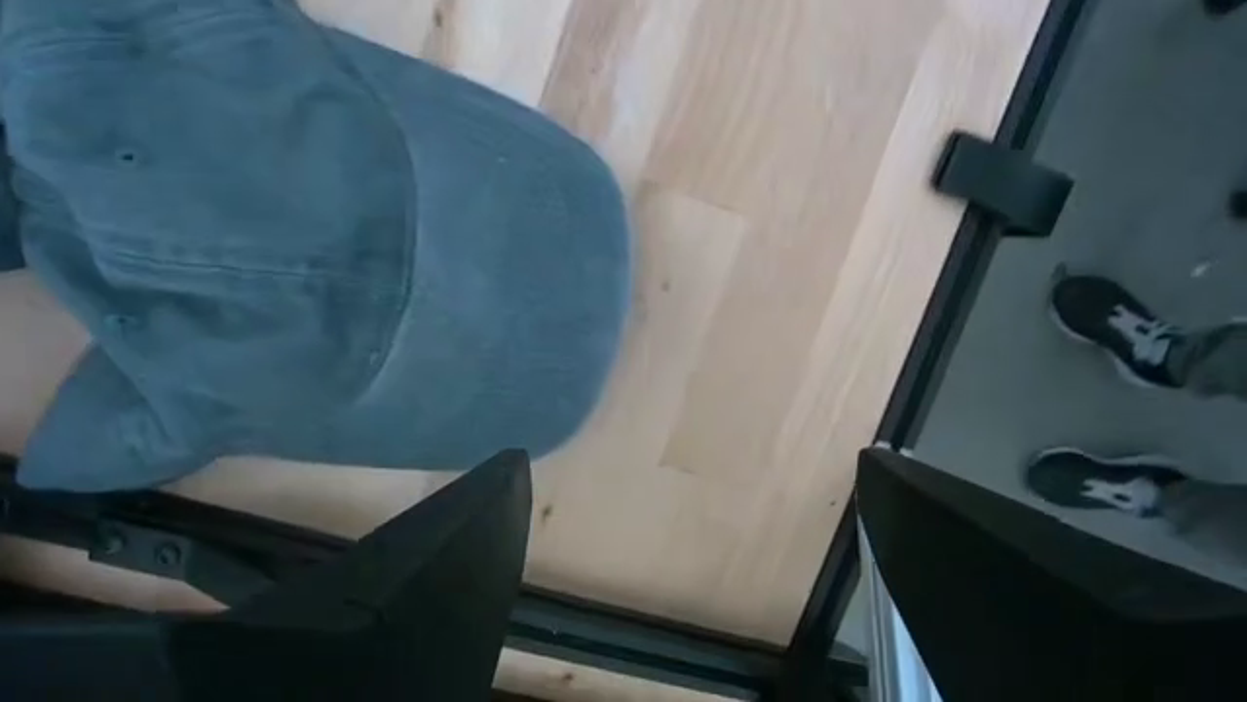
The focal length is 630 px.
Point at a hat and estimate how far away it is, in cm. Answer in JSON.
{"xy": [326, 233], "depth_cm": 22.4}
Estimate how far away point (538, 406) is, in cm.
27.7
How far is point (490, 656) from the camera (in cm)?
8.7
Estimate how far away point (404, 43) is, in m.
0.26
